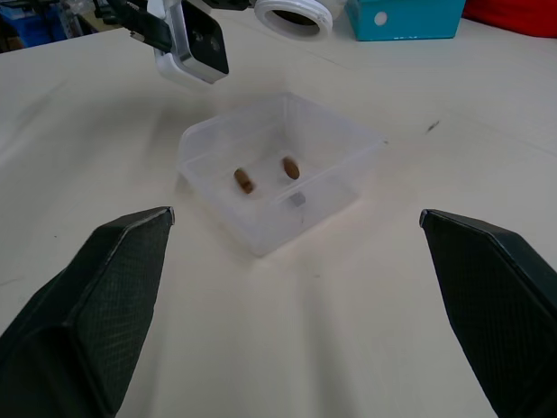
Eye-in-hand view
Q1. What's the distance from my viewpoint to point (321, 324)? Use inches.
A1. 7.9

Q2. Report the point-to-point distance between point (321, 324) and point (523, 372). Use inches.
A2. 5.6

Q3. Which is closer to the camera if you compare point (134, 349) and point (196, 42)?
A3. point (134, 349)

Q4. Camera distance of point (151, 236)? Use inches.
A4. 3.4

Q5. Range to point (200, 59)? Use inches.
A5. 9.3

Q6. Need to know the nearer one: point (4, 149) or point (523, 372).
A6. point (523, 372)

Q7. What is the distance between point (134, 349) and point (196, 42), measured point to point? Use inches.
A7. 8.4

